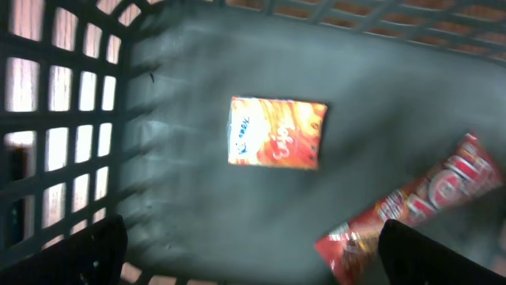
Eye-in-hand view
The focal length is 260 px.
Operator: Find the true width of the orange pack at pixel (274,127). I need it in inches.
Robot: 2.8 in.
